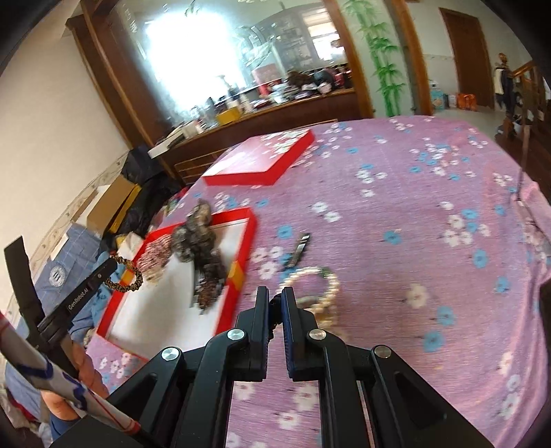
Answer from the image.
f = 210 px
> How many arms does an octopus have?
Eight arms
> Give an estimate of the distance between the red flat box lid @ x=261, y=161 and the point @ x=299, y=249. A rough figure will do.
27 centimeters
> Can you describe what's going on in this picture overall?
A table with a patterned cloth fills much of an indoor room, with small accessory-like items and red-edged boxes or trays on it. Black gripper parts reach in from the bottom and the left side. Behind the table are a cluttered counter, windows and a door.
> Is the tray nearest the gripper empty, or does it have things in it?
It has several things in it.
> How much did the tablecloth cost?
I can't tell the tablecloth's price from the photo.
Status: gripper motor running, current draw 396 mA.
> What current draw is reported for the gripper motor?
The reported current draw is 396 mA.
